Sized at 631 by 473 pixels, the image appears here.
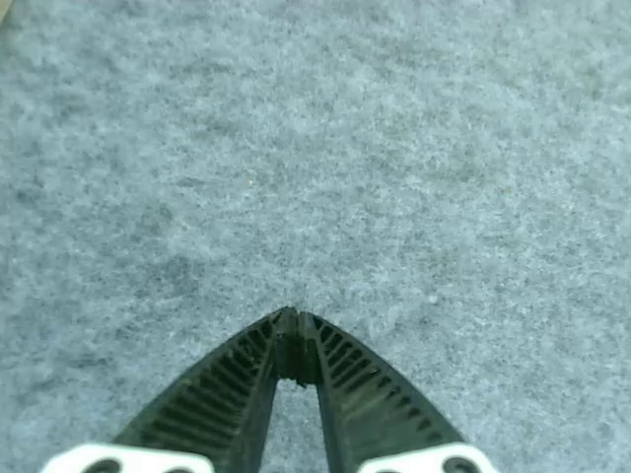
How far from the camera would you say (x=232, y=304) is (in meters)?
0.14

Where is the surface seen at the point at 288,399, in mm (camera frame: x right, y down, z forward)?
(-12, 49, 134)

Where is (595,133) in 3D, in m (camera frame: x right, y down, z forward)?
(0.105, -0.040, 0.174)

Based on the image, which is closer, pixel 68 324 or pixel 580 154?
pixel 68 324

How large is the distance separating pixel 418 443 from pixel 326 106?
0.369 ft

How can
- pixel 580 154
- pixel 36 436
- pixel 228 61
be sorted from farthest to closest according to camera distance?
1. pixel 580 154
2. pixel 228 61
3. pixel 36 436

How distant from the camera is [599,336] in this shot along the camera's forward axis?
6.23 inches

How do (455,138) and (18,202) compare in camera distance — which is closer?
(18,202)

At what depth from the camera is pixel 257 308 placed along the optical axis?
5.40 inches

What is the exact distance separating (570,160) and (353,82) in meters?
0.09

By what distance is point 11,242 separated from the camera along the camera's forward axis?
0.417 feet

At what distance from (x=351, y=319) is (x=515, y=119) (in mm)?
98

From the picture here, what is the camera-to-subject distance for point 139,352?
0.13m

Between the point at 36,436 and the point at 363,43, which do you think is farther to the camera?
the point at 363,43

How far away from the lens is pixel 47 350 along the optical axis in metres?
0.12

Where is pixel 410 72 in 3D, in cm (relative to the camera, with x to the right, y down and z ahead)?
(3.1, -6.0, 16.3)

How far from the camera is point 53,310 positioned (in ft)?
0.41

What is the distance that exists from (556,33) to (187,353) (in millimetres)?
184

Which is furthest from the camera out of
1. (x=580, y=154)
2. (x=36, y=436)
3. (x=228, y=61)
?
(x=580, y=154)

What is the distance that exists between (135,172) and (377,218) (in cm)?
7.8

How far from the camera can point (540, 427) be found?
0.487ft

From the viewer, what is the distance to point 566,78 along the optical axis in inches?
6.95
